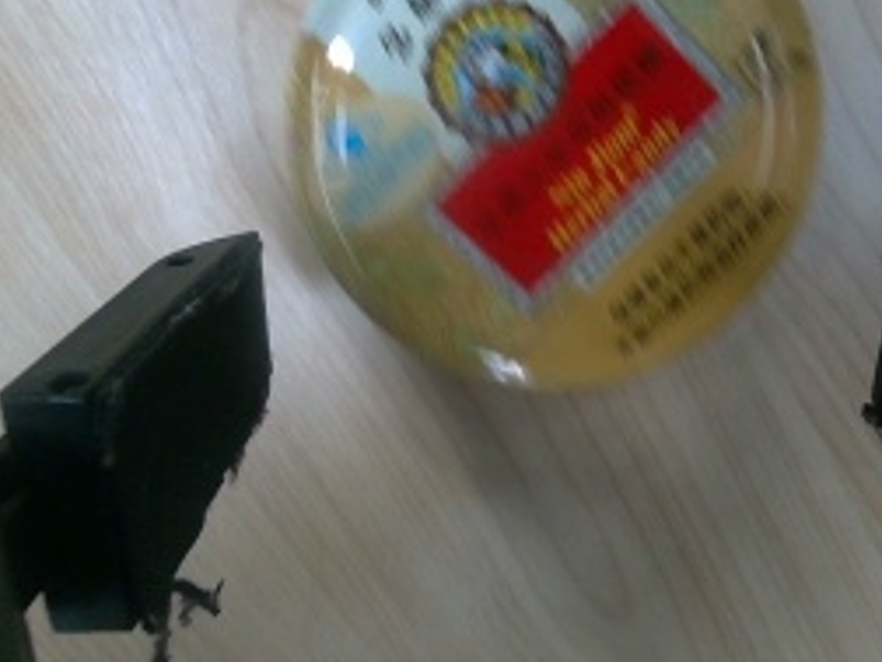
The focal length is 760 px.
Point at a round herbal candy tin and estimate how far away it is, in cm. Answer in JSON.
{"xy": [554, 85], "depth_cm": 9.7}
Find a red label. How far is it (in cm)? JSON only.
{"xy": [551, 180], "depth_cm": 10.0}
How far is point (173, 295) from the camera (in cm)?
7.9
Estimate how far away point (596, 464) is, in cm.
13.5
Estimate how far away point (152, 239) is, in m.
0.121
